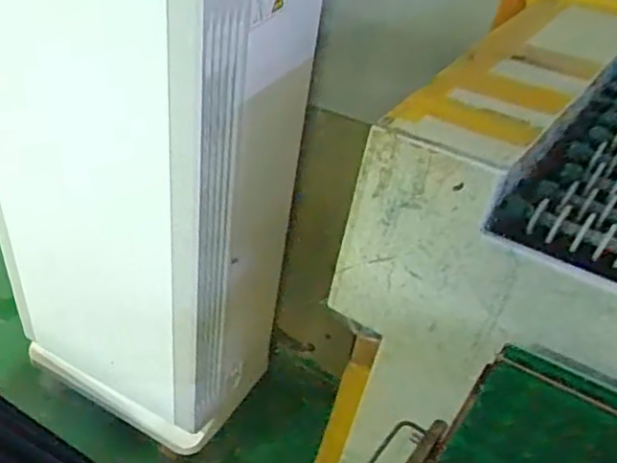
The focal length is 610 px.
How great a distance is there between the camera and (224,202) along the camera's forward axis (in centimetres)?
110.9

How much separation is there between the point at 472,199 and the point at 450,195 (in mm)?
24

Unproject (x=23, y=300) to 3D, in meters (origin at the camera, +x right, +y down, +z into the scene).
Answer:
(-0.766, 0.180, 1.527)

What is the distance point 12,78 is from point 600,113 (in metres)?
0.979

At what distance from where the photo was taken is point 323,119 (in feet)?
5.412

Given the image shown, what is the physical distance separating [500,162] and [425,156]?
70 millimetres

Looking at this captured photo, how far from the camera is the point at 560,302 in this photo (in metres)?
0.714

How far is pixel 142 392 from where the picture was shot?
4.893ft

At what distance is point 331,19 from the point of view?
5.338ft

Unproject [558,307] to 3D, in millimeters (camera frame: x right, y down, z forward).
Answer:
(248, 88, 718)

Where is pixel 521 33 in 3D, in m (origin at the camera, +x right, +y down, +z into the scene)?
(0.244, -0.233, 0.904)

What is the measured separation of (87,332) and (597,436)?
116.5 cm

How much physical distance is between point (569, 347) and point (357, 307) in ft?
0.801

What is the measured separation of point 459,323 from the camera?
797mm

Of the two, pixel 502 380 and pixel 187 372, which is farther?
pixel 187 372

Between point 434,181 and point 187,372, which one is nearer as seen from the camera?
point 434,181

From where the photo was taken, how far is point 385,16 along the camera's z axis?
1523 mm

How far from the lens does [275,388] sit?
6.275 feet

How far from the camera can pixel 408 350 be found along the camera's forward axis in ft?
2.760

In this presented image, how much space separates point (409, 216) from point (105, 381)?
3.552ft
